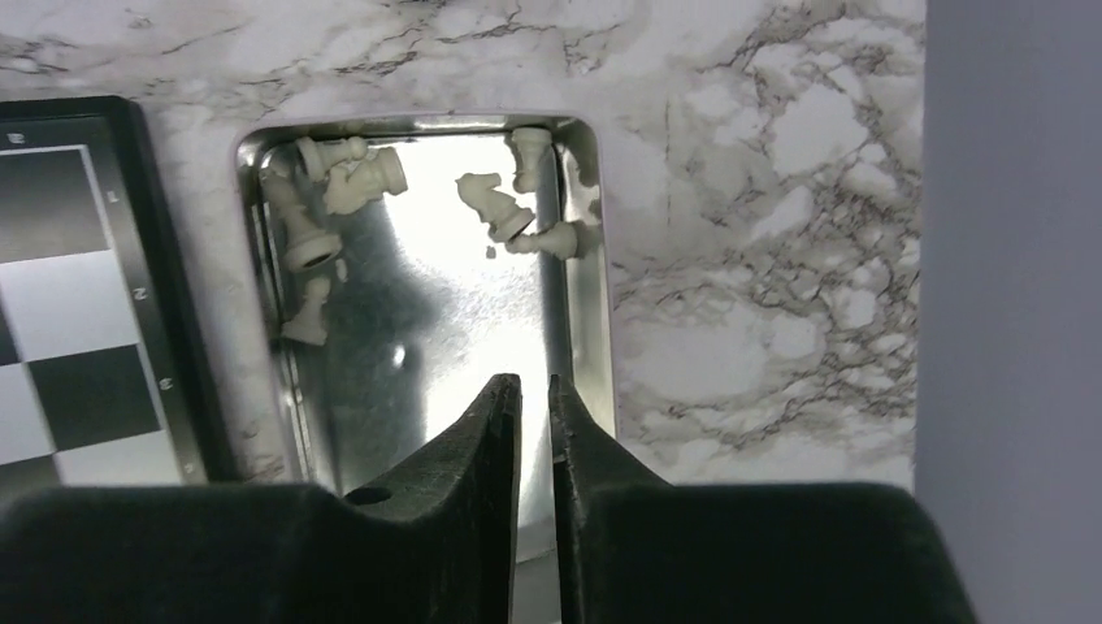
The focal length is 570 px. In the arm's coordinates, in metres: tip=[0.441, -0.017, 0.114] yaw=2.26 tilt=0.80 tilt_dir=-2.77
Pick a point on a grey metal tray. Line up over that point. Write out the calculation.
Grey metal tray: pixel (448, 311)
Going straight down, the gripper lands at: (474, 335)
Error right in the image ≈ -0.010 m
Error up in the image ≈ 0.010 m
Image right, in the arm's axes = (cos(yaw), sin(yaw)) = (cos(2.26), sin(2.26)) = (-0.636, 0.772)
Image up, in the arm's axes = (-sin(yaw), cos(yaw)) = (-0.772, -0.636)
Move = error right × image right + error up × image up = -0.010 × (-0.636, 0.772) + 0.010 × (-0.772, -0.636) = (-0.001, -0.014) m
New position = tip + move = (0.441, -0.017) + (-0.001, -0.014) = (0.440, -0.031) m
Distance to move = √((-0.001)² + (-0.014)²) = 0.014 m
Lined up before the move (within 0.02 m)? 0.014 < 0.02, so yes
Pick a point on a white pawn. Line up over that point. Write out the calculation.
White pawn: pixel (304, 328)
Going straight down, the gripper lands at: (474, 335)
Error right in the image ≈ -0.064 m
Error up in the image ≈ 0.007 m
Image right, in the arm's axes = (cos(yaw), sin(yaw)) = (cos(2.26), sin(2.26)) = (-0.636, 0.772)
Image up, in the arm's axes = (-sin(yaw), cos(yaw)) = (-0.772, -0.636)
Move = error right × image right + error up × image up = -0.064 × (-0.636, 0.772) + 0.007 × (-0.772, -0.636) = (0.035, -0.054) m
New position = tip + move = (0.441, -0.017) + (0.035, -0.054) = (0.476, -0.071) m
Distance to move = √(0.035² + (-0.054)²) = 0.064 m
Lined up before the move (within 0.02 m)? 0.064 ≥ 0.02, so no
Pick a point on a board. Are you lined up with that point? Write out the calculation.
Board: pixel (108, 402)
Going straight down, the gripper lands at: (474, 335)
Error right in the image ≈ -0.127 m
Error up in the image ≈ -0.014 m
Image right, in the arm's axes = (cos(yaw), sin(yaw)) = (cos(2.26), sin(2.26)) = (-0.636, 0.772)
Image up, in the arm's axes = (-sin(yaw), cos(yaw)) = (-0.772, -0.636)
Move = error right × image right + error up × image up = -0.127 × (-0.636, 0.772) + (-0.014) × (-0.772, -0.636) = (0.092, -0.089) m
New position = tip + move = (0.441, -0.017) + (0.092, -0.089) = (0.533, -0.106) m
Distance to move = √(0.092² + (-0.089)²) = 0.128 m
Lined up (within 0.02 m)? 0.128 ≥ 0.02, so no
